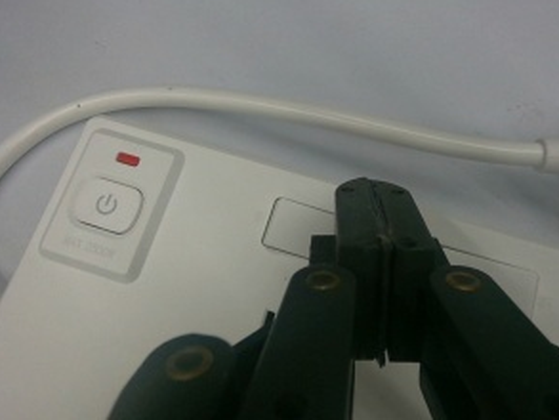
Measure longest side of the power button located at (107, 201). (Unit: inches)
0.7in
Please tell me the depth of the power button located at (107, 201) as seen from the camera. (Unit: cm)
11.3cm
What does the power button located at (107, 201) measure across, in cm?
1.3cm
